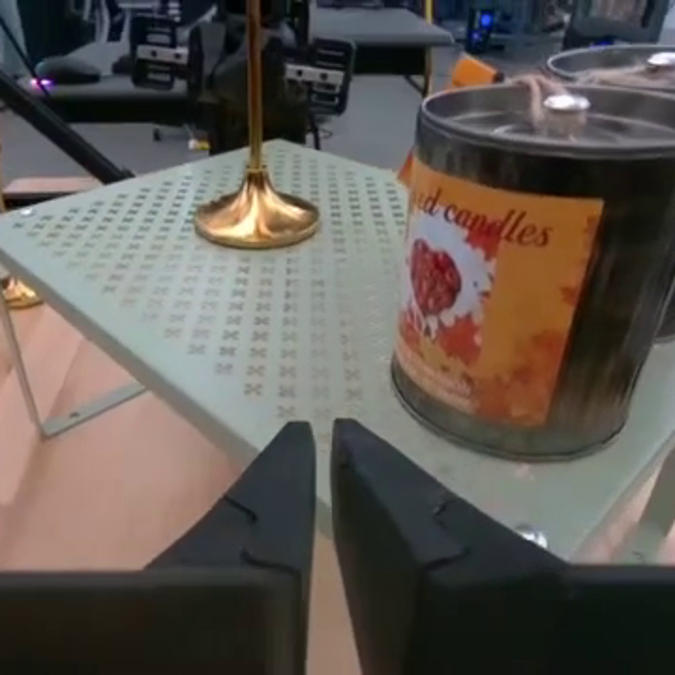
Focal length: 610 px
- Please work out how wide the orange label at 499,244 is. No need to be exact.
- ~5 centimetres
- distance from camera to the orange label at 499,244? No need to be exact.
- ~15 centimetres
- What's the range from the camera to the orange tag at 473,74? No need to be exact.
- ~20 centimetres
